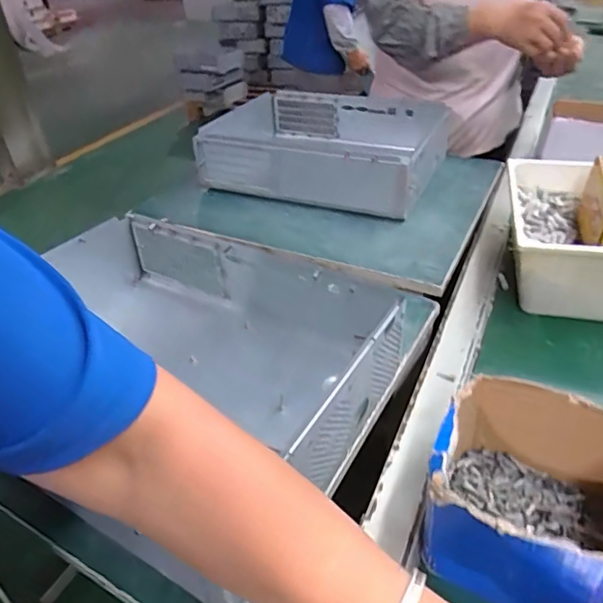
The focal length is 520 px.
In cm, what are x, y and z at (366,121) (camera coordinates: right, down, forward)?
(14.1, -38.9, 112.4)

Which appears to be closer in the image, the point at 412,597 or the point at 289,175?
the point at 412,597

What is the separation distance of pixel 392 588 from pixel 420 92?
3.506 feet

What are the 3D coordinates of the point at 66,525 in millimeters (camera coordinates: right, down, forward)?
(-205, 196, 453)

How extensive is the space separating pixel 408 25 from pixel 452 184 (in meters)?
0.31

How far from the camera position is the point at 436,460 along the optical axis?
0.40 metres

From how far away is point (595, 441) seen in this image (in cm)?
41.9

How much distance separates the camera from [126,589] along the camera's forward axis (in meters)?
0.42

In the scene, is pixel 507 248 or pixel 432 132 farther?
pixel 432 132

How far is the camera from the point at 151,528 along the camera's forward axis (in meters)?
0.26

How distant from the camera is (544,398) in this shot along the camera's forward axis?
434 mm

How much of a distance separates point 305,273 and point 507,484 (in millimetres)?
320

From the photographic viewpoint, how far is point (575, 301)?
0.67 meters

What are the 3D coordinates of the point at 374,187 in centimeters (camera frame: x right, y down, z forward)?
(12.5, -19.5, 88.6)

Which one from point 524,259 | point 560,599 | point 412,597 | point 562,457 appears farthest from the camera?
point 524,259

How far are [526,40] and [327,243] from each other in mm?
503

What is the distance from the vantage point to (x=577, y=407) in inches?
16.58

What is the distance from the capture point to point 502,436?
0.48 m

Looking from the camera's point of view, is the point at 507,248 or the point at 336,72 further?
the point at 336,72

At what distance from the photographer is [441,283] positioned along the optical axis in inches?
29.60

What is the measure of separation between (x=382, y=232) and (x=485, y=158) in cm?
36.5

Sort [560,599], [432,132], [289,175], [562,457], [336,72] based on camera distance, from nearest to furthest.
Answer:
[560,599] < [562,457] < [289,175] < [432,132] < [336,72]

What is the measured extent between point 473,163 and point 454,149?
0.10 metres
